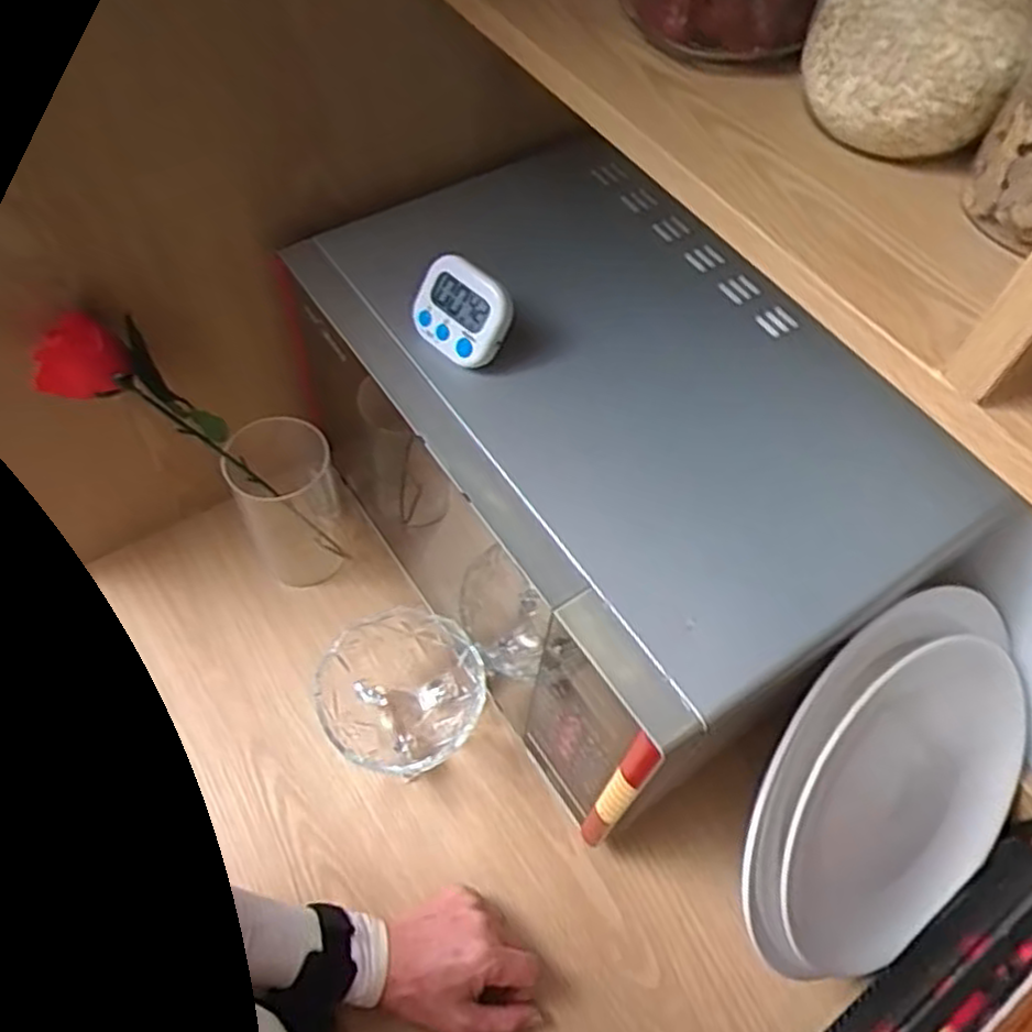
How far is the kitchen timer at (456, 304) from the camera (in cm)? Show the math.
Opposite edges: (420, 285), (503, 342)
True size ~ 6.6 cm
Apparent size = sqrt((503 - 420)**2 + (342 - 285)**2) = 101 px
Focal length ~ 810 px
Depth = focal length * true size / apparent size = 810 * 6.6 / 101 = 52.9 cm
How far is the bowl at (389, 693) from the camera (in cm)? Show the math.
Opposite edges: (312, 693), (487, 693)
True size ~ 14.3 cm
Apparent size = 487 - 312 = 175 px
Depth = focal length * true size / apparent size = 810 * 14.3 / 175 = 66.2 cm
